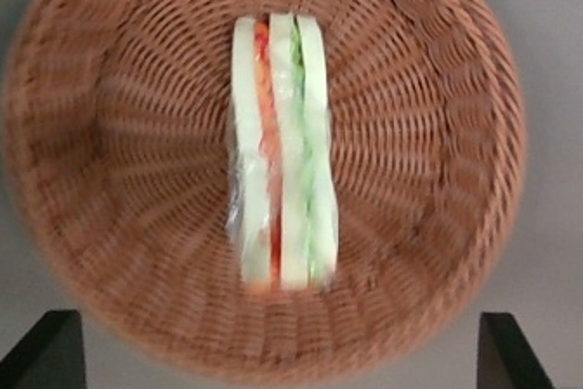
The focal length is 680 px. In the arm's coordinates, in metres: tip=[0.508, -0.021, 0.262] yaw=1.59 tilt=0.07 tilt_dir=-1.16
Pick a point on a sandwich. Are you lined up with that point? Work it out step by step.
Sandwich: at (281, 153)
Where the gripper would land: (331, 142)
Error right in the image ≈ -0.023 m
Error up in the image ≈ -0.002 m
Image right, in the arm's axes = (cos(yaw), sin(yaw)) = (cos(1.59), sin(1.59)) = (-0.019, 1.000)
Image up, in the arm's axes = (-sin(yaw), cos(yaw)) = (-1.000, -0.019)
Move = error right · image right + error up · image up = -0.023 · (-0.019, 1.000) + (-0.002) · (-1.000, -0.019) = (0.002, -0.023) m
New position = tip + move = (0.508, -0.021) + (0.002, -0.023) = (0.510, -0.044) m
Distance to move = √(0.002² + (-0.023)²) = 0.023 m
Lined up (within 0.02 m)? 0.023 ≥ 0.02, so no
